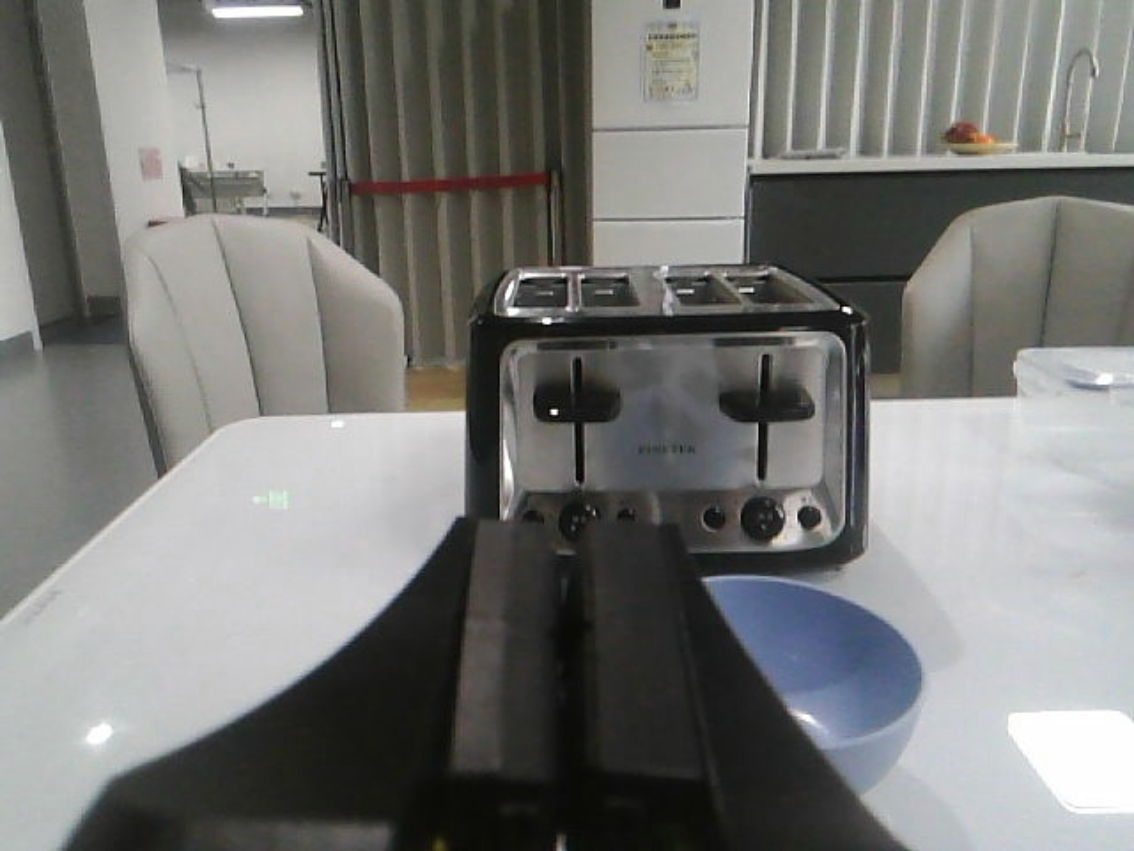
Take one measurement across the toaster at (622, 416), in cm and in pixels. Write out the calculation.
Actual size ≈ 25.0 cm
Edges: (466, 416), (867, 416)
Size in the image = 867 - 466 = 401 px
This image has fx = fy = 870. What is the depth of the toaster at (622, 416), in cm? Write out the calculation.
Distance = focal length · actual size / size in the image = 870 · 25.0 / 401 = 54.2 cm
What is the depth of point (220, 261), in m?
1.554
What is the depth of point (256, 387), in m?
1.646
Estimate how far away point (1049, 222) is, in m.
1.669
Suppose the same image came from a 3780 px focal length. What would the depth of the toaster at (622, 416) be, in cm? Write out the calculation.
Distance = focal length · actual size / size in the image = 3780 · 25.0 / 401 = 235.7 cm
